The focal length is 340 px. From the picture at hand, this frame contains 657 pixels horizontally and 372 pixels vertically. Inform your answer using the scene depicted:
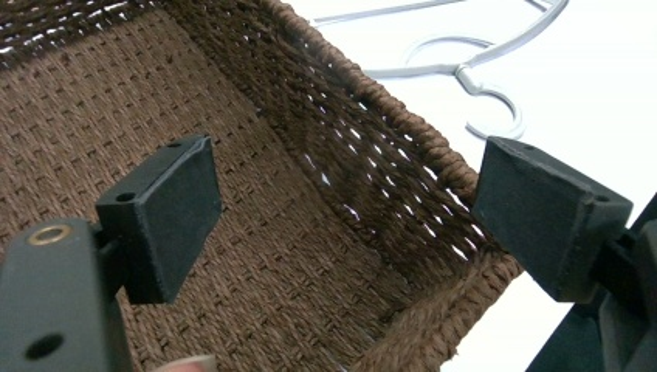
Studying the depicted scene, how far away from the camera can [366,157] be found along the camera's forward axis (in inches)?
6.84

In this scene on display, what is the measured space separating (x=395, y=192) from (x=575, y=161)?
0.21m

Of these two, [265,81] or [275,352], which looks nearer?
[275,352]

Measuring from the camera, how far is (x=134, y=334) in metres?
0.19

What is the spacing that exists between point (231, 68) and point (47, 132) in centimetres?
14.6

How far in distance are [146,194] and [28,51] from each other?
1.081ft

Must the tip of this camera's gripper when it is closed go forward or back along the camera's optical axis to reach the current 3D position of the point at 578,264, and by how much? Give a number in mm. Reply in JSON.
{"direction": "back", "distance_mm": 38}

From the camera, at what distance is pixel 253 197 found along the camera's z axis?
23.8cm

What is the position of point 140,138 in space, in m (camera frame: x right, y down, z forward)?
(-0.144, -0.036, 0.255)

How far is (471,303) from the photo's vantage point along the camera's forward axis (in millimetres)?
100

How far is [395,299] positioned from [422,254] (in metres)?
0.05

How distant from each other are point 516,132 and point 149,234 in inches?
11.91

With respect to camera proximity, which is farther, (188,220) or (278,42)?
(278,42)

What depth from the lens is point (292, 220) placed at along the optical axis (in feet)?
0.76

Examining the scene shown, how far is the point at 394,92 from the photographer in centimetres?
30.2

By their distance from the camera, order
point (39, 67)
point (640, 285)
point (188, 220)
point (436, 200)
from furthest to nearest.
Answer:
point (39, 67)
point (436, 200)
point (188, 220)
point (640, 285)

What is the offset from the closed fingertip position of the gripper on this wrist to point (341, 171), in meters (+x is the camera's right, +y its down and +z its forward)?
(0.003, -0.005, 0.102)

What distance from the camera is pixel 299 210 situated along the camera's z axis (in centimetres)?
23.6

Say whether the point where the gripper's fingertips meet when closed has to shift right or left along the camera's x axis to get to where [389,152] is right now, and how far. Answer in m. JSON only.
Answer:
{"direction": "right", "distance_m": 0.023}

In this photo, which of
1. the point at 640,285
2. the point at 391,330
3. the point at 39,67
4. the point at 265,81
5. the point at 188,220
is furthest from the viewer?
the point at 39,67

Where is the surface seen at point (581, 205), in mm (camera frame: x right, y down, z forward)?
(51, 4, 67)

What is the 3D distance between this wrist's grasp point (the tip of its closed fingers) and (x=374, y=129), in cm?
5.2

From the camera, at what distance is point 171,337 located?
0.19m

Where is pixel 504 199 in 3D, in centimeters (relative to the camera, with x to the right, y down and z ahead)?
(4.7, 0.3, 8.9)

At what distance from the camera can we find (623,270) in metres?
0.06

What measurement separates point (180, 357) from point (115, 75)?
234 mm
